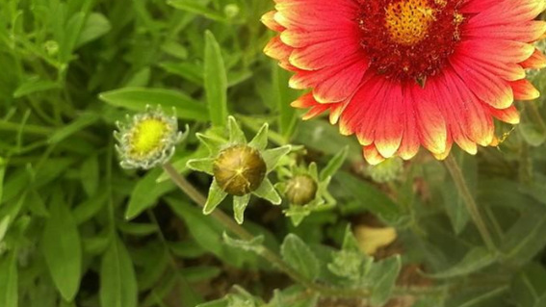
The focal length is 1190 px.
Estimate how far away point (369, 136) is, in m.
0.284
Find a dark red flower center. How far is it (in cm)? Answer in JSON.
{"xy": [411, 26], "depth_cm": 30.3}
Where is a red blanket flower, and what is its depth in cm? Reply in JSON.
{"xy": [409, 28], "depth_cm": 30.3}
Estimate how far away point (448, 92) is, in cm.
29.2
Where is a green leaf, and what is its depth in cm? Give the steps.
Position in the image: (156, 99)
Edge pixels: (98, 94), (206, 110)
Apparent size = sqrt((206 - 98)**2 + (110 - 94)**2) = 109 px
True size ~ 3.5 cm
Distance from the camera = focal length * true size / apparent size = 1190 * 3.5 / 109 = 38.2 cm
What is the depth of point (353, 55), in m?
0.299
